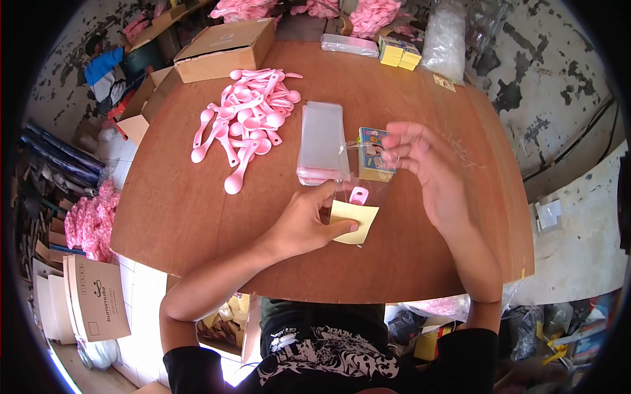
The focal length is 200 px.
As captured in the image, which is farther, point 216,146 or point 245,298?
point 245,298

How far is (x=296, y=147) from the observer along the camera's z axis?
1.276 feet

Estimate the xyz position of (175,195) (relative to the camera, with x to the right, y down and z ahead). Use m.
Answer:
(-0.300, -0.014, 0.332)

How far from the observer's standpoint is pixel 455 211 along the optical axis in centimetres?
17.2

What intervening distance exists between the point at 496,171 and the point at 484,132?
0.529 ft

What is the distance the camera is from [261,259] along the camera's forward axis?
24.6cm

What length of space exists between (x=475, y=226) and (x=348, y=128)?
0.37m

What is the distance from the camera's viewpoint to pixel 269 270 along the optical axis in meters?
0.31

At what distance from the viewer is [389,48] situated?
1.585 feet

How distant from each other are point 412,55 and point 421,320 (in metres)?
1.36

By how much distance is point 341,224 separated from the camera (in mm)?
271

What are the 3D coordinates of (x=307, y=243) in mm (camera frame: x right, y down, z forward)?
(-21, 51, 250)

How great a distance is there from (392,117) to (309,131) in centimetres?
21.9

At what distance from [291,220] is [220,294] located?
0.511 ft

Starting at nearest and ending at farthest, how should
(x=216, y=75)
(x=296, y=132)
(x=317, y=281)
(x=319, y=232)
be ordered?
1. (x=319, y=232)
2. (x=317, y=281)
3. (x=296, y=132)
4. (x=216, y=75)

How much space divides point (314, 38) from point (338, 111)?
0.46 meters

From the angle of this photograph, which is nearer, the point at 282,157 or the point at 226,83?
the point at 282,157

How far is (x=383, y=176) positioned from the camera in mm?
374

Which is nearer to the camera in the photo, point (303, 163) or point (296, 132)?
point (303, 163)

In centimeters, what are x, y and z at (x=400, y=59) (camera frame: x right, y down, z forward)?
(25.4, -48.1, 52.2)

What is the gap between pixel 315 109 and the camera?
0.40 metres

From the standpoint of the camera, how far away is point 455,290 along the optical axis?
0.32m

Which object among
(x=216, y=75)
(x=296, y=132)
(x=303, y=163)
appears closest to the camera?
(x=303, y=163)
